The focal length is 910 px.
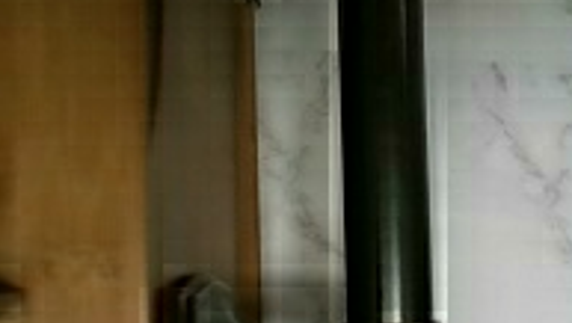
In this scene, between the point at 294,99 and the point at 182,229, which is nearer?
the point at 182,229

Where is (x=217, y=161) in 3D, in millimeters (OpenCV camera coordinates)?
(-19, 0, 253)

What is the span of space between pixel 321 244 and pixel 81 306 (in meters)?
0.141

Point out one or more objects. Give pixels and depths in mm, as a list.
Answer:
- handle (383,205): 216 mm

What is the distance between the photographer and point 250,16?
0.302 metres

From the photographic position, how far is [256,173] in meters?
0.304

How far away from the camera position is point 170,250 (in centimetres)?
20.0

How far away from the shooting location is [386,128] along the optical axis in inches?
8.58

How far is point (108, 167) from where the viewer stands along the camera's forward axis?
0.176 metres

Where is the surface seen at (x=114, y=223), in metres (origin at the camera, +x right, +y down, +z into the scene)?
(-0.033, 0.012, 0.175)

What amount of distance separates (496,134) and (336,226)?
0.199 feet

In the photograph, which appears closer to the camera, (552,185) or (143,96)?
(143,96)

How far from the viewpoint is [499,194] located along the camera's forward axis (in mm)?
297

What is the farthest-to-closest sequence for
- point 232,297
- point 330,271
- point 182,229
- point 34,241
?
point 330,271
point 232,297
point 182,229
point 34,241

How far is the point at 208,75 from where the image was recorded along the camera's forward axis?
0.243 meters

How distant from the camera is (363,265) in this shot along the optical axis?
21.6 centimetres

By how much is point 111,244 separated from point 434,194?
0.493 feet

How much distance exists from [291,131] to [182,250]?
106mm
